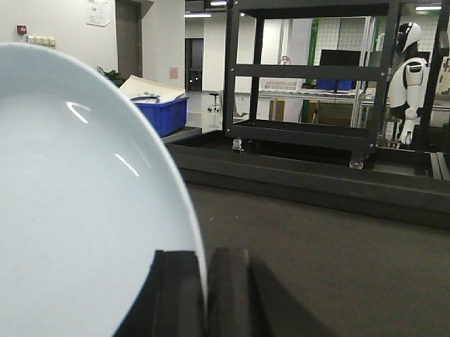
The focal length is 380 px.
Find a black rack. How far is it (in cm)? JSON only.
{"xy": [359, 141], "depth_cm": 152.9}
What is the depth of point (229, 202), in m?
0.98
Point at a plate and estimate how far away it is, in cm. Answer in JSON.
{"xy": [70, 192], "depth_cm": 16.9}
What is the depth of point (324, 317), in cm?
56.4
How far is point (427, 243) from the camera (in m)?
0.79
